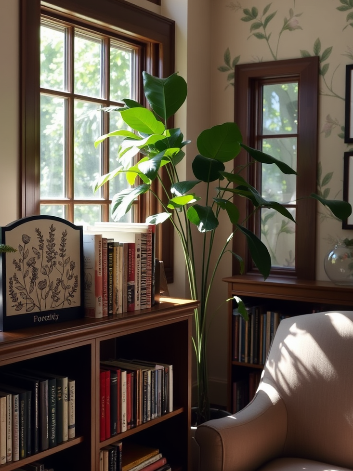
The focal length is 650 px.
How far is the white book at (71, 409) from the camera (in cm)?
205.5
